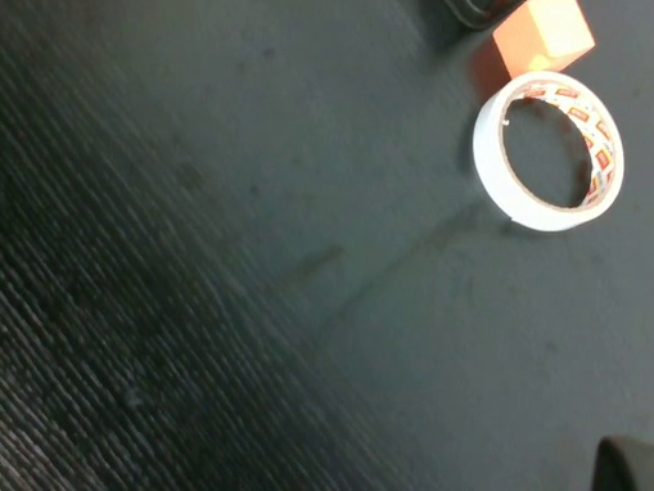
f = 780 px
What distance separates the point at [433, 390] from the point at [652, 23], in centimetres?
Around 31.5 cm, point to point.

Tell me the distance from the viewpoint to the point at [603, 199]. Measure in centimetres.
46.5 cm, roughly.

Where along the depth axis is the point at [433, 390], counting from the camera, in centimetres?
About 41.4 cm from the camera.

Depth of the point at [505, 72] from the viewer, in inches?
It's roughly 19.2 in from the lens.

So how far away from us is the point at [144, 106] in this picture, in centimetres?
Approximately 39.0 cm.

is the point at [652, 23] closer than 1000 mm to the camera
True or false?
true

